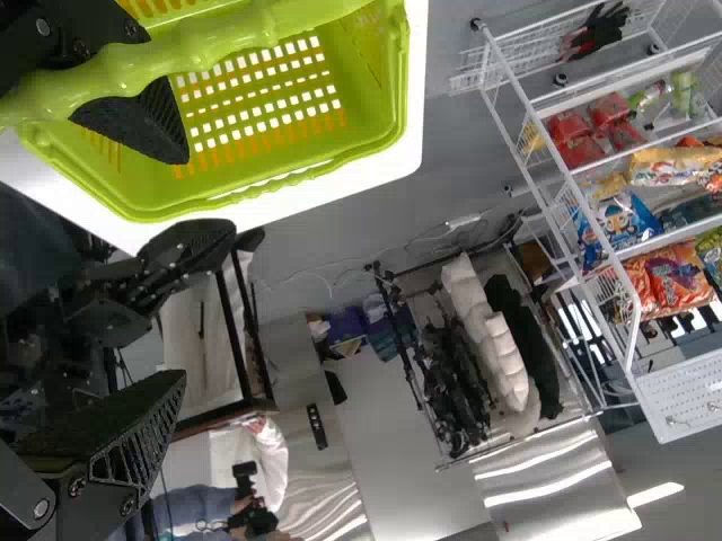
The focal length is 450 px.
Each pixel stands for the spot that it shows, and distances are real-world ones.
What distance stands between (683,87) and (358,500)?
341.9cm

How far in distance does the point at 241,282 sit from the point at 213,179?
1864 millimetres

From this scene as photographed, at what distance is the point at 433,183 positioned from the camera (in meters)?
2.625

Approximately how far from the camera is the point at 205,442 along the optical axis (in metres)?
1.696

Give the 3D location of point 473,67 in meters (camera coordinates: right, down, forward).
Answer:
(0.446, -0.786, 1.736)

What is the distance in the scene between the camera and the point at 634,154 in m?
1.335

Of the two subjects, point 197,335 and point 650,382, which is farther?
point 197,335

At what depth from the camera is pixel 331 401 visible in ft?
12.362

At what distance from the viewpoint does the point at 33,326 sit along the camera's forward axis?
1.426 ft

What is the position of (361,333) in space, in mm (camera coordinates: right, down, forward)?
(14, 644, 4272)

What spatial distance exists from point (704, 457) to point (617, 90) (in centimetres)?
552.5

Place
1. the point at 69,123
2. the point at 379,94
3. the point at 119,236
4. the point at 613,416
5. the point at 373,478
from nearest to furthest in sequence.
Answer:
the point at 69,123 < the point at 379,94 < the point at 119,236 < the point at 373,478 < the point at 613,416

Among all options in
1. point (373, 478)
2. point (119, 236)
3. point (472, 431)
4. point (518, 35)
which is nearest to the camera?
point (119, 236)

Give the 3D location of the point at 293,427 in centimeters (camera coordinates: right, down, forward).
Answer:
(-55.3, 135.1, 369.0)

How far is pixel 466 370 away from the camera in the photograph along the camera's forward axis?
322.0 centimetres

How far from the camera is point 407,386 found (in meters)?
4.931

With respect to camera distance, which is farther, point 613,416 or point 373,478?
point 613,416

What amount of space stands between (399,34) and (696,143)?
4.931 ft

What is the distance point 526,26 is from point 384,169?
1.091 m

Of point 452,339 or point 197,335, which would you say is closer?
point 197,335

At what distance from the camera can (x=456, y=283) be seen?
3278 millimetres

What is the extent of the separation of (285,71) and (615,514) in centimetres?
401.4

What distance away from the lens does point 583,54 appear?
5.350 feet
